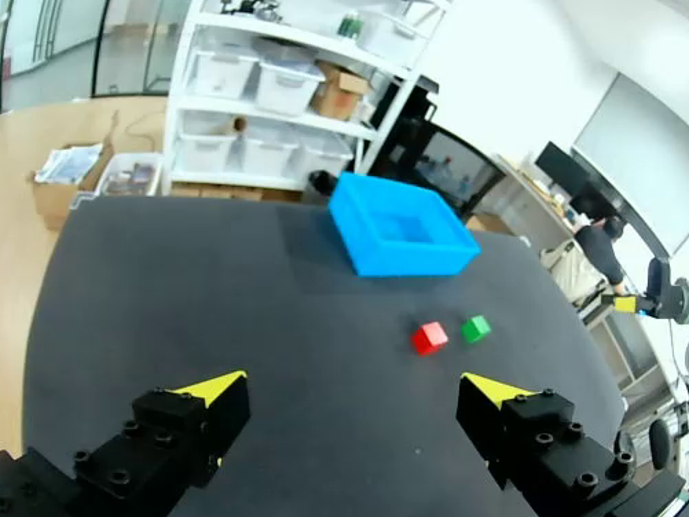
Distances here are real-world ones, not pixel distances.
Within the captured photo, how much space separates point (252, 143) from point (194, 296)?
4.143 feet

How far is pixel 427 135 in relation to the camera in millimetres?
1166

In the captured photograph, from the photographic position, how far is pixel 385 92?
5.645 feet

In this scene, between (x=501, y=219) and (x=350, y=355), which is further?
(x=501, y=219)

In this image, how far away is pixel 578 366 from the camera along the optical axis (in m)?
0.492

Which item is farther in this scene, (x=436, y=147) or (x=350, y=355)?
(x=436, y=147)

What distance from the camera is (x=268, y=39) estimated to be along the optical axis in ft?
3.838

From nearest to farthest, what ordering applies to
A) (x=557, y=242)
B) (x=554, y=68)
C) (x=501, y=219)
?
(x=554, y=68), (x=557, y=242), (x=501, y=219)

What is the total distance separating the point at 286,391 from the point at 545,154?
3.430 metres

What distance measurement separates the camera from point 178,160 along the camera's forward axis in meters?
1.297

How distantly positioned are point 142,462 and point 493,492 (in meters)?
0.379

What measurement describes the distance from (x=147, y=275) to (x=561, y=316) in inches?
35.07

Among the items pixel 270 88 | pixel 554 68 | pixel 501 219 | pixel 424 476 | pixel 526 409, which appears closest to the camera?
pixel 526 409

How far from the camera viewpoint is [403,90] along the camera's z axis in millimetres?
1334

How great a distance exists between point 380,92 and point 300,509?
6.836 ft

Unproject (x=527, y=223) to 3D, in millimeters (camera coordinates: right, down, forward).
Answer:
(2122, -430, 2886)

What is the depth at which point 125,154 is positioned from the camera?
114.4 cm

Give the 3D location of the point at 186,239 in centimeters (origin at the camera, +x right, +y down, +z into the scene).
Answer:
(-19.5, -2.4, 32.0)

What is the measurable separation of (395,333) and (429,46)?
1.467 meters

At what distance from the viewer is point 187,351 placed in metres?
0.232

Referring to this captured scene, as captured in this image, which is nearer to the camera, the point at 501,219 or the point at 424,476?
the point at 424,476

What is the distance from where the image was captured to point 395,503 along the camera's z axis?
20.2 centimetres

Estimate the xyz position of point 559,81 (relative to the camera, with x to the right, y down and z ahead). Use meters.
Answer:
(2.200, -1.884, 1.974)
